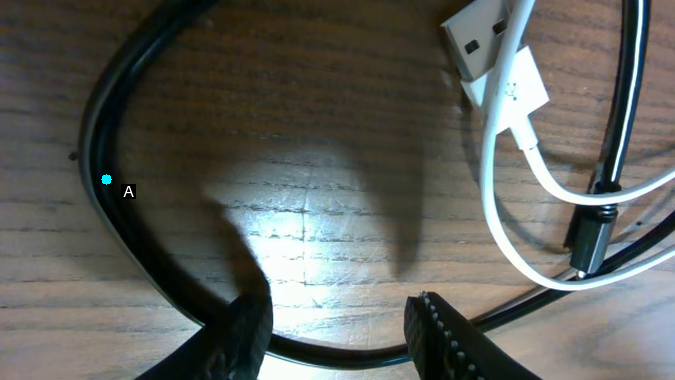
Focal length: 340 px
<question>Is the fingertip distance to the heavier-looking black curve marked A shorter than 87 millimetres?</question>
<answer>yes</answer>
